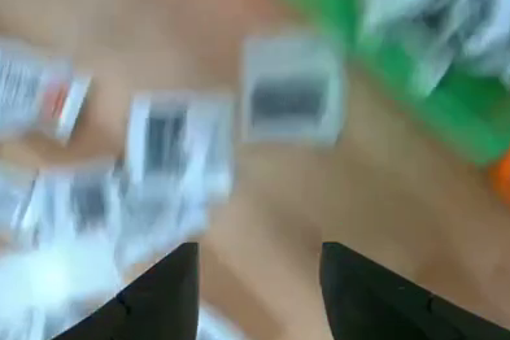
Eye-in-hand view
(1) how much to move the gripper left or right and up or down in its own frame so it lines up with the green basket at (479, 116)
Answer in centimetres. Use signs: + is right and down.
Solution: 10.0, -2.0
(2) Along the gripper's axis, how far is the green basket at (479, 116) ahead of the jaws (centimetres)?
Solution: 8.7
